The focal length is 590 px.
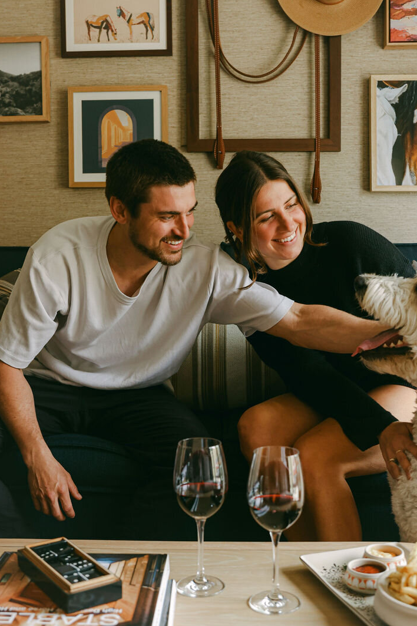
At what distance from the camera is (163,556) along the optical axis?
2.83 feet

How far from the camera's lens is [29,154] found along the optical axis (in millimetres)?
2662

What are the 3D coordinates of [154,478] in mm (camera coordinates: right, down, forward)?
(-154, 473, 1698)

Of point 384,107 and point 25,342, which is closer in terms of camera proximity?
point 25,342

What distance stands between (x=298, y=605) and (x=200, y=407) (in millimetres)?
1392

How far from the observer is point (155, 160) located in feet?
5.43

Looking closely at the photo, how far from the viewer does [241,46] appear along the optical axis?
2.52 m

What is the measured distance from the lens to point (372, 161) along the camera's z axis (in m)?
2.50

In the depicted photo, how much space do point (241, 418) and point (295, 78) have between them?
5.08 ft

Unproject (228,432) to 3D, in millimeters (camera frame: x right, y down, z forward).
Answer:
(66, 380, 1885)

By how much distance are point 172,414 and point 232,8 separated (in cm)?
176

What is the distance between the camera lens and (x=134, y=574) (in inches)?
31.8

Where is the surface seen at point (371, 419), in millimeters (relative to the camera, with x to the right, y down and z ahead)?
(420, 273, 1500)

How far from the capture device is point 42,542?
0.96m

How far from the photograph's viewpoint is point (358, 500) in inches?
64.1

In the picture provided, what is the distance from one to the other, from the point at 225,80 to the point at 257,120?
0.72 ft

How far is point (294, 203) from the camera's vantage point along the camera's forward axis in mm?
1774

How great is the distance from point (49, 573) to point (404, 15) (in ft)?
8.28

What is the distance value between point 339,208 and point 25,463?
1645 mm

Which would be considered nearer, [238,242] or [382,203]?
[238,242]

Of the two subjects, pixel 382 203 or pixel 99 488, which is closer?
pixel 99 488
